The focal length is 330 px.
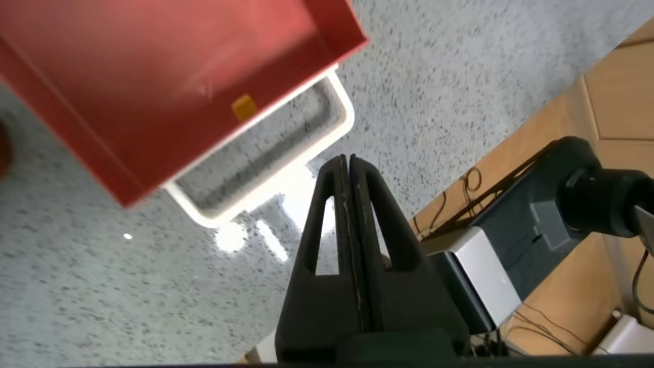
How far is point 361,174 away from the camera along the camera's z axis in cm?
10.5

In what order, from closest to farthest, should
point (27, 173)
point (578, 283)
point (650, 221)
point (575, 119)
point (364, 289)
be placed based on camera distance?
point (364, 289) < point (27, 173) < point (650, 221) < point (575, 119) < point (578, 283)

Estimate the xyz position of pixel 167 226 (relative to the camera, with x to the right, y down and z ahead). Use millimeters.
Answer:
(-120, 34, 257)

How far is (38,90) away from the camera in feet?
0.650

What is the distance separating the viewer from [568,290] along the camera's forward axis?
1752mm

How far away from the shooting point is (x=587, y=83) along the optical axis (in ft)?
4.709

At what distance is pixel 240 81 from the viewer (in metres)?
0.261

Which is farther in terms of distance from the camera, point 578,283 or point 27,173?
point 578,283

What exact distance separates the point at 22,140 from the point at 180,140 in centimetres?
9.6

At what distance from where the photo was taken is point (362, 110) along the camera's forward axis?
30.4 cm

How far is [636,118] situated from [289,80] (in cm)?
175.1

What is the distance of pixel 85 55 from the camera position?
0.221m

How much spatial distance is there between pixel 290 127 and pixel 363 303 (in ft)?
0.737

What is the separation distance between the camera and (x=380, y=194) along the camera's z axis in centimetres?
10.0

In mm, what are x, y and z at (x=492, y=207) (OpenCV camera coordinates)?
(224, 31, 430)

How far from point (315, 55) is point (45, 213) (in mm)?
232

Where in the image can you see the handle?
(332, 107)

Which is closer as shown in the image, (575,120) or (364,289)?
(364,289)

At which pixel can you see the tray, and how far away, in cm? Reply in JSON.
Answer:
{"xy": [153, 83], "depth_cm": 23.8}
